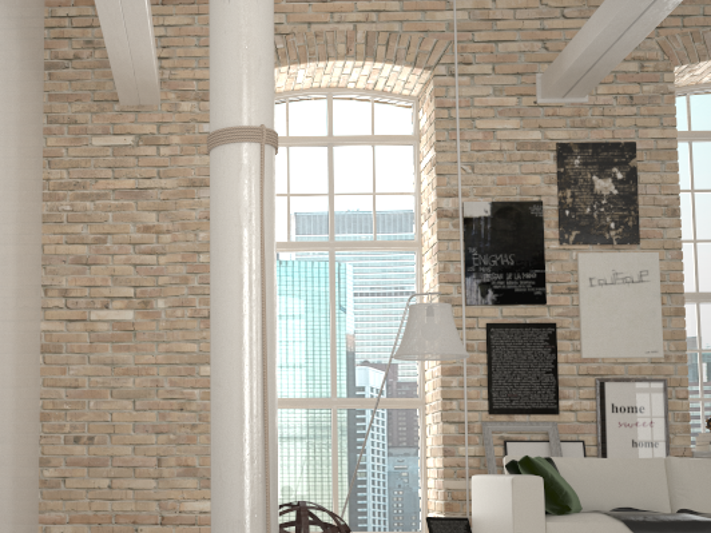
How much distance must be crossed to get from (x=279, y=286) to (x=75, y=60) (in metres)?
2.42

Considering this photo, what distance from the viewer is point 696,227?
33.5 feet

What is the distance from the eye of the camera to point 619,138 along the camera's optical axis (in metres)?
9.52

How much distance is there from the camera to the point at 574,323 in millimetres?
9230

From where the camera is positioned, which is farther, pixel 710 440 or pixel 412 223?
pixel 412 223

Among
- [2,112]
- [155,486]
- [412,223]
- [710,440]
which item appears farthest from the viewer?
[412,223]

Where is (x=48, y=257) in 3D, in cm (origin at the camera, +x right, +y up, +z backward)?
(-231, 8, -884)

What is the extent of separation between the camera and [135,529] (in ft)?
28.2

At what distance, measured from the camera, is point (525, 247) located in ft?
30.4

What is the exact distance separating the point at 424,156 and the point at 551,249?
128 cm

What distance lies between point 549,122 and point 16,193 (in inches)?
161

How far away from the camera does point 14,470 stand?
7446 millimetres

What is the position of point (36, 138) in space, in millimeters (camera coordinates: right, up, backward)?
(-2347, 964, -8659)

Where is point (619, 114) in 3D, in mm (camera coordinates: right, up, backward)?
(1933, 1129, -9538)

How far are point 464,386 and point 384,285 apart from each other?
121 cm

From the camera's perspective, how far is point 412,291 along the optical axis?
9.84 metres

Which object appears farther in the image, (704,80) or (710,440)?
(704,80)

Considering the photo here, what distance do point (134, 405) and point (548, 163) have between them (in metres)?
3.60

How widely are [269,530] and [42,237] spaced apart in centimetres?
537

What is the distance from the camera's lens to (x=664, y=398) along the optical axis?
362 inches

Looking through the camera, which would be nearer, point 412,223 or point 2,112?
point 2,112

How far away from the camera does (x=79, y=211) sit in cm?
894

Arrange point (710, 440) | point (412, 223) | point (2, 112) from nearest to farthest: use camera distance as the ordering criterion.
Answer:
point (2, 112), point (710, 440), point (412, 223)
